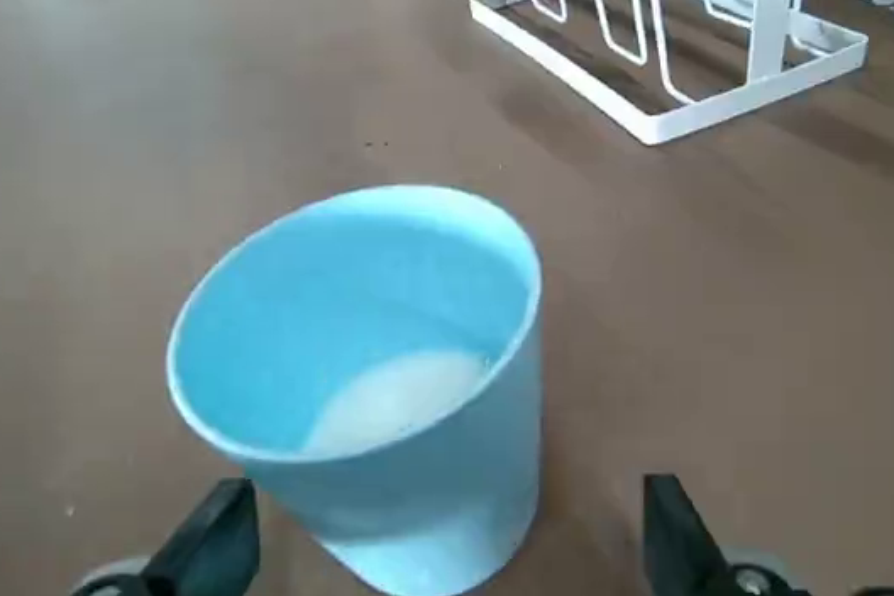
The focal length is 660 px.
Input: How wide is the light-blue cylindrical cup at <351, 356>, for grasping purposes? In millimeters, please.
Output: Best guess: 73 millimeters.
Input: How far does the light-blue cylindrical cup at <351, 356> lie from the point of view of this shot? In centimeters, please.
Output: It's roughly 18.1 centimeters from the lens.
